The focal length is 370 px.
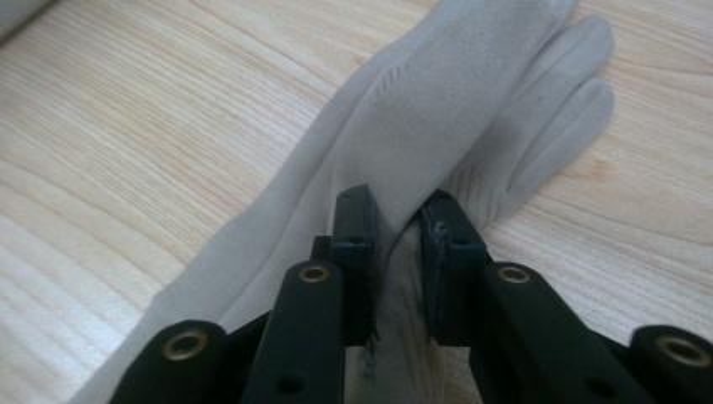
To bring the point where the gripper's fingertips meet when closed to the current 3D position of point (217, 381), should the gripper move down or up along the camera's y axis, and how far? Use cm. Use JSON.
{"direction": "down", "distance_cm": 1.8}

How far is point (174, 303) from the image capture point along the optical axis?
0.319ft

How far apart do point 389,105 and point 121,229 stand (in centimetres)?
9.7

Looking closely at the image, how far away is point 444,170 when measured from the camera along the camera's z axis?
9.6cm

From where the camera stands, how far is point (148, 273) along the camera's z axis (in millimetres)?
116

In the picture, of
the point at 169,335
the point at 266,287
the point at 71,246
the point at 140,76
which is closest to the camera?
the point at 169,335

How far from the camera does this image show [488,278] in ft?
0.228

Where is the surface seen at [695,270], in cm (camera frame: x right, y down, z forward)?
(10.2, 2.0, 10.9)

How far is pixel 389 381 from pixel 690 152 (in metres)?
0.128

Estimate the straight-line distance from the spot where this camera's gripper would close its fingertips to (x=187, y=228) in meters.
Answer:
0.065

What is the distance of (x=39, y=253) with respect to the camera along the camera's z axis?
0.391 ft

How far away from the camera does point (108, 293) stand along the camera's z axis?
4.48 inches

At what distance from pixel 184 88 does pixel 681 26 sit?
199mm

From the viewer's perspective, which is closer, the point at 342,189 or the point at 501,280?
the point at 501,280

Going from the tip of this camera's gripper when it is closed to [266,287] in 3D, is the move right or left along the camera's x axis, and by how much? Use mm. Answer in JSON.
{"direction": "left", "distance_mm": 32}

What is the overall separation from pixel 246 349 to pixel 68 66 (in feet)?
0.513

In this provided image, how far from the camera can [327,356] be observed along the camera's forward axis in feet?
0.171

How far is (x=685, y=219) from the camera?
115 mm

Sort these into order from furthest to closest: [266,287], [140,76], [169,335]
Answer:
[140,76] > [266,287] > [169,335]

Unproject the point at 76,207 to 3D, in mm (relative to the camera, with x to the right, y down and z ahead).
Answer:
(-96, 2, 125)

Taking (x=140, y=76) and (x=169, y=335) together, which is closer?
(x=169, y=335)

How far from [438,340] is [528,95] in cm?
7.7

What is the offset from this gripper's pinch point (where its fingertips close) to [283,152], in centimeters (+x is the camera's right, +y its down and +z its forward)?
(-3.5, -2.6, 1.8)

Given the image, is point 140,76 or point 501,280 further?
point 140,76

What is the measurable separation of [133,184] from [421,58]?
0.348 ft

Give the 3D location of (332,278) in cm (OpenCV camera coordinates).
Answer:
(-0.4, 1.4, 6.9)

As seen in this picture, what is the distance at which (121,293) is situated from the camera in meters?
0.114
